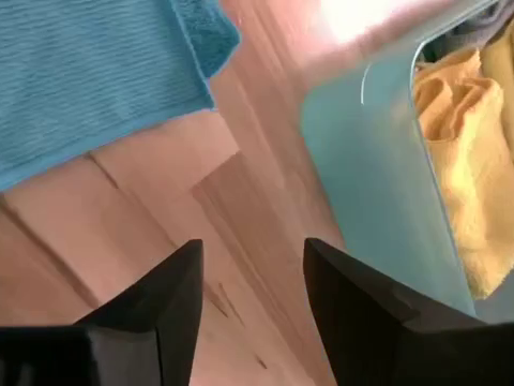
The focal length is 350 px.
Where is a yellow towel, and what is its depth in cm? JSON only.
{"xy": [457, 97], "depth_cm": 19.8}
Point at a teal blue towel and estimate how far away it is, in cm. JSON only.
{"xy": [19, 80], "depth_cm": 12.0}
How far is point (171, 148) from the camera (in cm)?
14.9
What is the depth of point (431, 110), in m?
0.19
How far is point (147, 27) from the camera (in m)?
0.14
